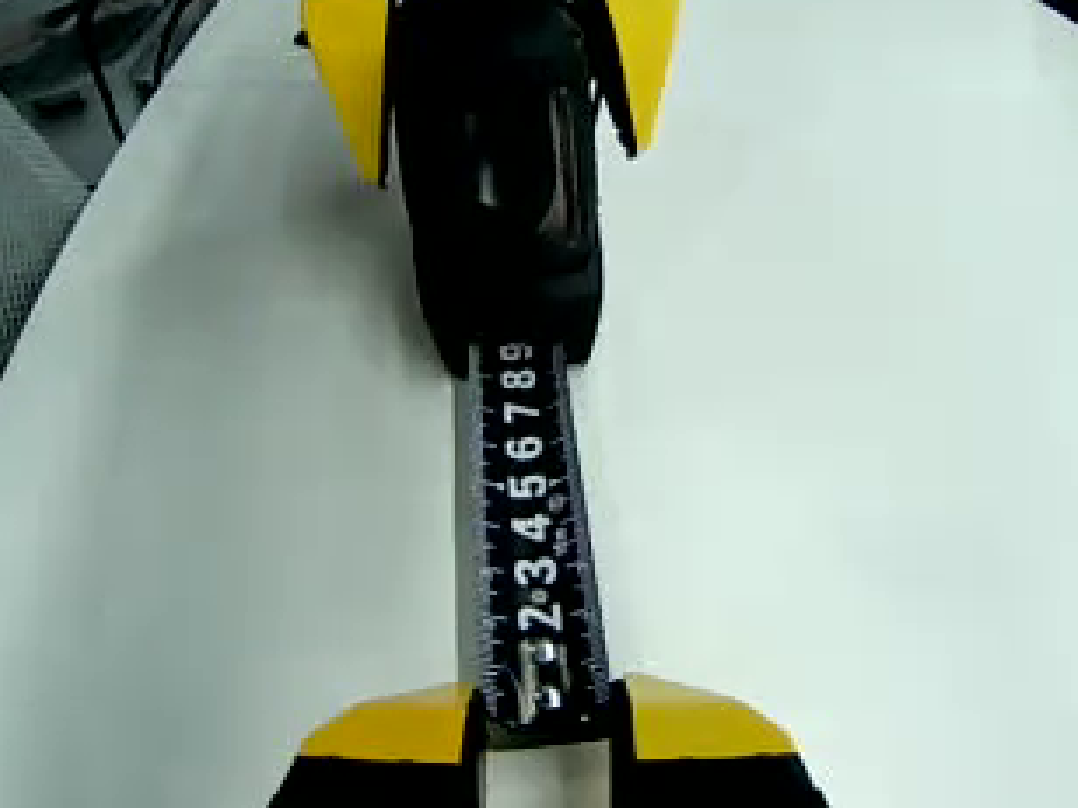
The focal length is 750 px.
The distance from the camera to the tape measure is 12.2 centimeters.
